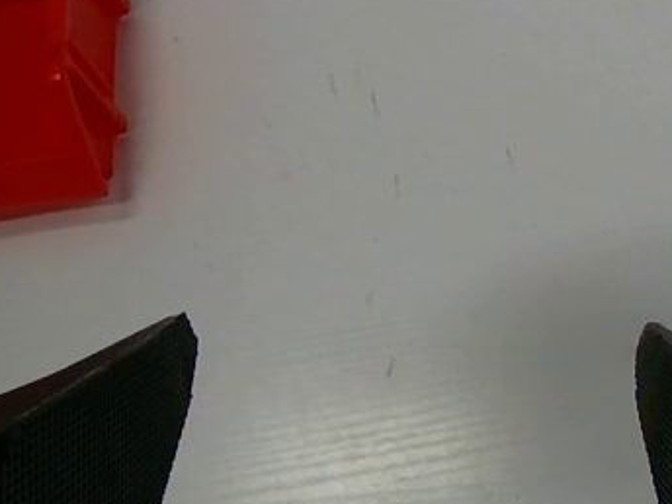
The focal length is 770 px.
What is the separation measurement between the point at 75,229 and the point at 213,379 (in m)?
0.128

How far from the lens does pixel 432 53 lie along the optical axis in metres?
0.453

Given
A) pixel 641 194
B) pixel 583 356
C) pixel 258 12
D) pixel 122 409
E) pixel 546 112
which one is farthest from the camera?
pixel 258 12

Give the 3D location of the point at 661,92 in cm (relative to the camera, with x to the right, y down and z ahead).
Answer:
(18.4, -9.1, 41.2)

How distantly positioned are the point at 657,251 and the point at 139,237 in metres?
0.283

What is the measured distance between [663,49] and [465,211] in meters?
0.154

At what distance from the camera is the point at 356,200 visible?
42.7cm

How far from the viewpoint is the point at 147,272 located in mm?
438

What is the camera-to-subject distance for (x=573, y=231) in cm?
39.3

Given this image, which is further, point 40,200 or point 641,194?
point 40,200

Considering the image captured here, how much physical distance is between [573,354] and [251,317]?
0.168 meters

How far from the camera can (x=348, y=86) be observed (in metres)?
0.457

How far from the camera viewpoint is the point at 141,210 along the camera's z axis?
17.86 inches

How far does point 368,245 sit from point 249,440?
0.117 meters

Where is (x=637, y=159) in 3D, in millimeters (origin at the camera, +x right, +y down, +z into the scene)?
(165, -51, 400)

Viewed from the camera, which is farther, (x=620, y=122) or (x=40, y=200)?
(x=40, y=200)

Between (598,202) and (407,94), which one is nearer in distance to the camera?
(598,202)

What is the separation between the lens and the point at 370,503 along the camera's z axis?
0.365 meters

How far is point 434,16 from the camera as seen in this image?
0.463m

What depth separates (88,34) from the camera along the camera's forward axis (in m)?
0.457

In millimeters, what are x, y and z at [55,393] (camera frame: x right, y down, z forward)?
(-37, 19, 109)

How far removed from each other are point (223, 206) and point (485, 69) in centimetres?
17.1

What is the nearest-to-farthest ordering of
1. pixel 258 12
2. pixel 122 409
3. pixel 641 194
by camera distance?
pixel 122 409, pixel 641 194, pixel 258 12
